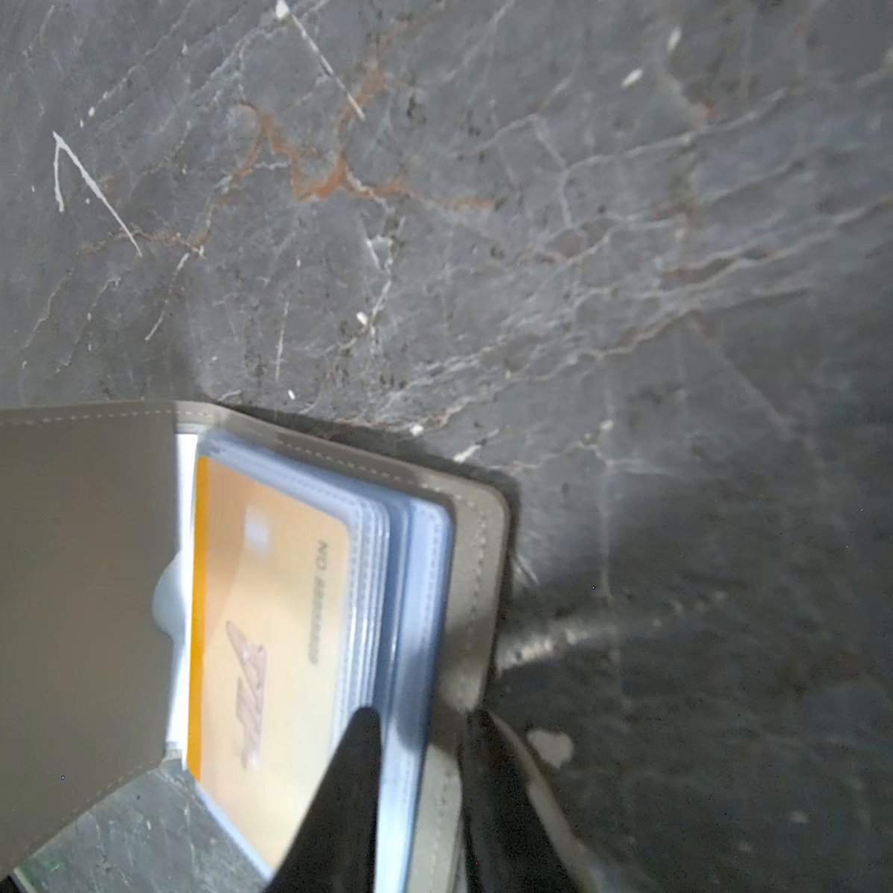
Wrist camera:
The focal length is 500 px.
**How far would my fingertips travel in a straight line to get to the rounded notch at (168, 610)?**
8.8 cm

